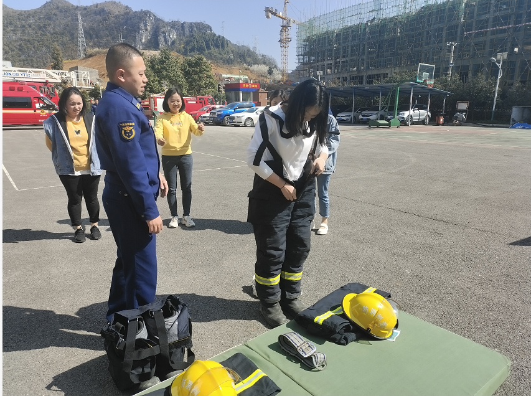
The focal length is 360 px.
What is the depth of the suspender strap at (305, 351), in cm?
243.2
